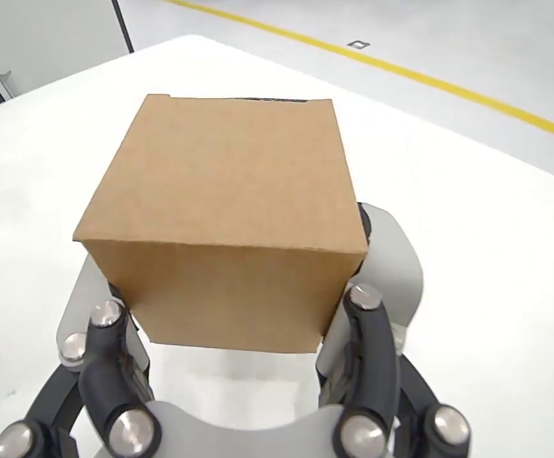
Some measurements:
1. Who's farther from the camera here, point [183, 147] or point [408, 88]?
point [408, 88]
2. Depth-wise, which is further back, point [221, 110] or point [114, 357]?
point [221, 110]
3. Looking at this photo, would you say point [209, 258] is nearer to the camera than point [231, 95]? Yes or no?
yes
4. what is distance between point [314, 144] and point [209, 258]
5.4 cm
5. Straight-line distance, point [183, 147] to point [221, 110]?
2.6 cm
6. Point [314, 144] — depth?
10.7 cm
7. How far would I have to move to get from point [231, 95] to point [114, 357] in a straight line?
42.5 cm
